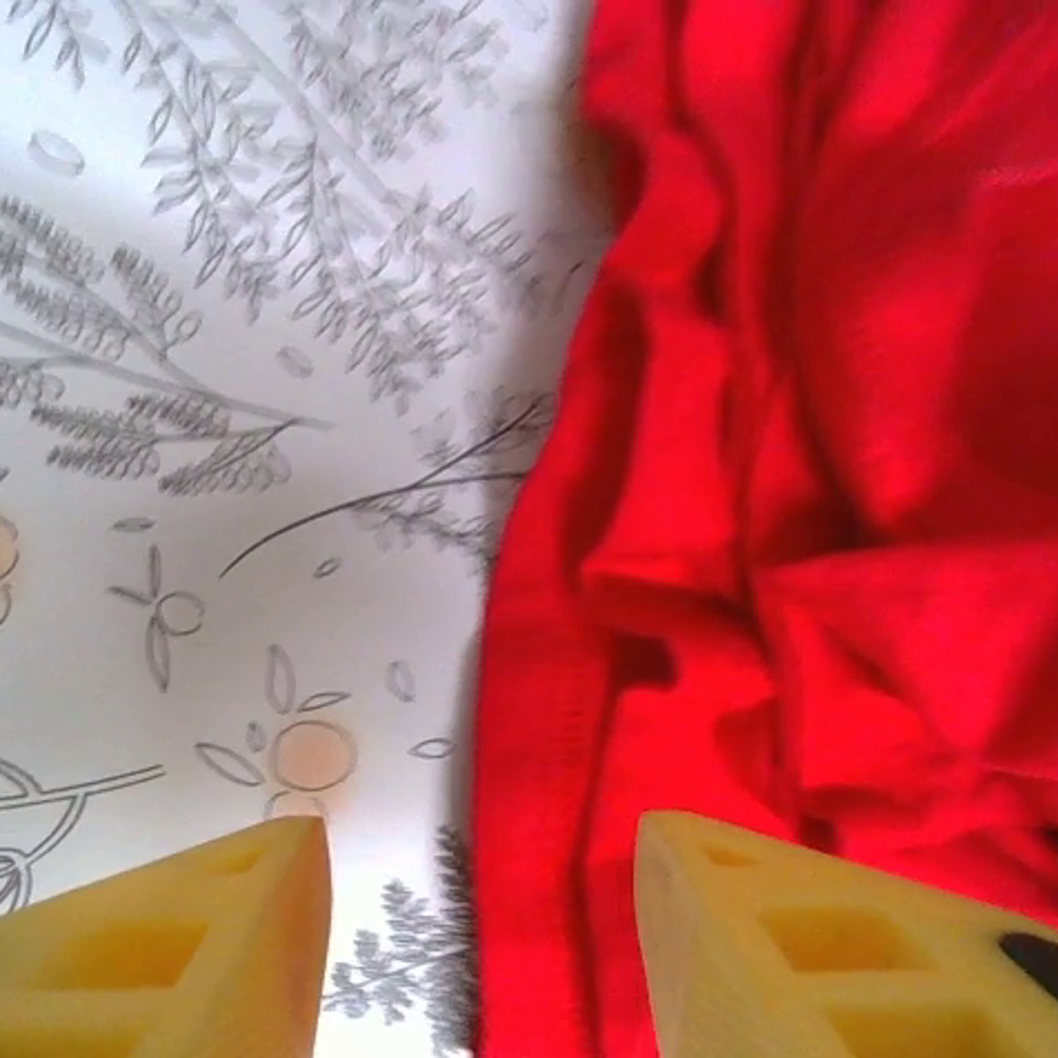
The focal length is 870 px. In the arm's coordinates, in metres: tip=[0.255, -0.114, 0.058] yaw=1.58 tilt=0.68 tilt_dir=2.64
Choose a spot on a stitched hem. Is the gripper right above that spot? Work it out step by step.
Stitched hem: pixel (527, 734)
Going straight down, the gripper lands at: (373, 786)
Gap right in the picture ≈ 0.025 m
Gap up in the picture ≈ 0.008 m
Picture right, in the arm's axes = (cos(yaw), sin(yaw)) = (cos(1.58), sin(1.58)) = (-0.009, 1.000)
Picture up, in the arm's axes = (-sin(yaw), cos(yaw)) = (-1.000, -0.009)
Move = gap right · picture right + gap up · picture up = 0.025 · (-0.009, 1.000) + 0.008 · (-1.000, -0.009) = (-0.008, 0.025) m
Goal = tip + move = (0.255, -0.114) + (-0.008, 0.025) = (0.247, -0.089) m
Distance to move = √((-0.008)² + 0.025²) = 0.026 m
Lined up (within 0.02 m)? 0.026 ≥ 0.02, so no
